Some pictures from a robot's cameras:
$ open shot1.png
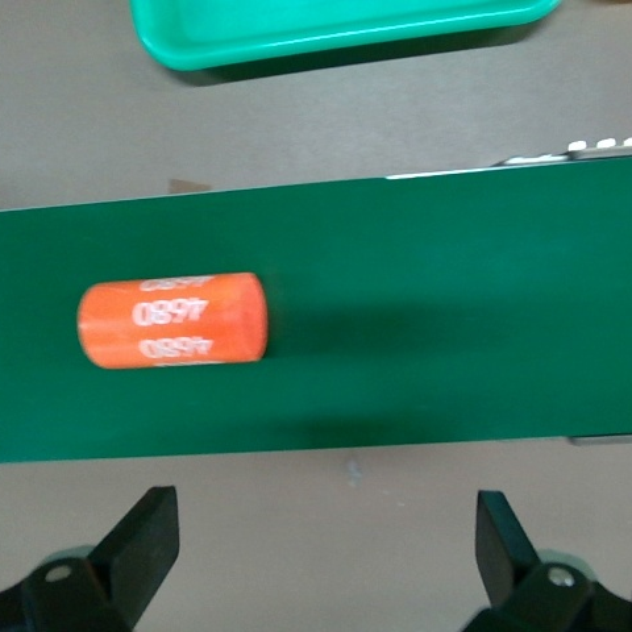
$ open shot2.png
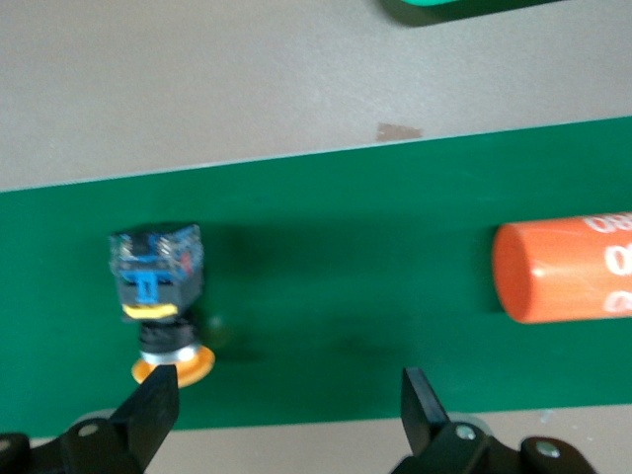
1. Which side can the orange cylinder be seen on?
right
